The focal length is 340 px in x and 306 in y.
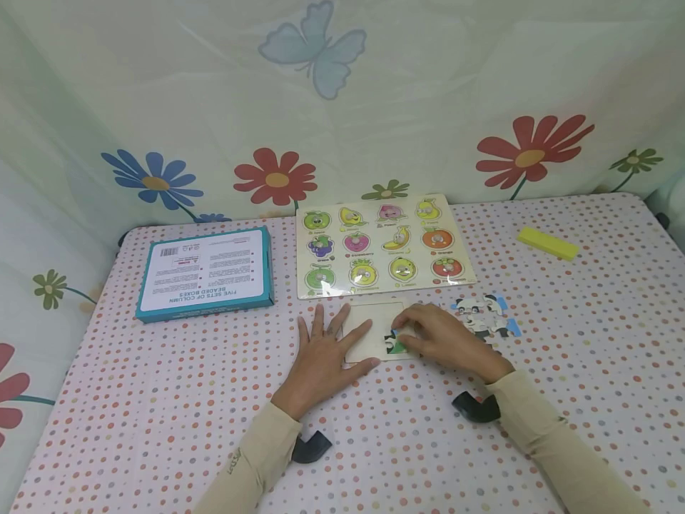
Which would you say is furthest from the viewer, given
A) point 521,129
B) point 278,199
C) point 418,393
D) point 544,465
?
point 278,199

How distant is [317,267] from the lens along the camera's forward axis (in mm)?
607

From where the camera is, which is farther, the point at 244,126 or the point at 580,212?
the point at 580,212

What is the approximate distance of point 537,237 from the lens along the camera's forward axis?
61.3cm

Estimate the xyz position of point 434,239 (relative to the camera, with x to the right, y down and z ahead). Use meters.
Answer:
(0.164, -0.034, 0.617)

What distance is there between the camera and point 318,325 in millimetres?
525

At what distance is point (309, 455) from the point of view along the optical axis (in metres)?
0.42

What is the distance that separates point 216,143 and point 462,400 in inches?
21.14

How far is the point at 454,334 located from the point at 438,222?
279 mm

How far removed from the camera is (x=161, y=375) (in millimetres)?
517

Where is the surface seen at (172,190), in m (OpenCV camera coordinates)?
(-0.305, -0.133, 0.595)

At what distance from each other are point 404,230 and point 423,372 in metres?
0.28

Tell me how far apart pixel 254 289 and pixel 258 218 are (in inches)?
8.00

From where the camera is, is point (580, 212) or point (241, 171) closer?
point (241, 171)

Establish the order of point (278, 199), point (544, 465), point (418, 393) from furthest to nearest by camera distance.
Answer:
1. point (278, 199)
2. point (418, 393)
3. point (544, 465)

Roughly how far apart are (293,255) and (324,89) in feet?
1.02

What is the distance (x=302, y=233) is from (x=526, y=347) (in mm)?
423

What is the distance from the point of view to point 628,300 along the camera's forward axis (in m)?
0.54

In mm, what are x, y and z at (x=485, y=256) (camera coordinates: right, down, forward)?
(246, -1, 596)

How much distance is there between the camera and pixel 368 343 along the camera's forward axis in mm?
523

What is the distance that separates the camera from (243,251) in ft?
1.98

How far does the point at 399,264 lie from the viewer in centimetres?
59.1

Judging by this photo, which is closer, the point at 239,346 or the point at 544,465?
the point at 544,465
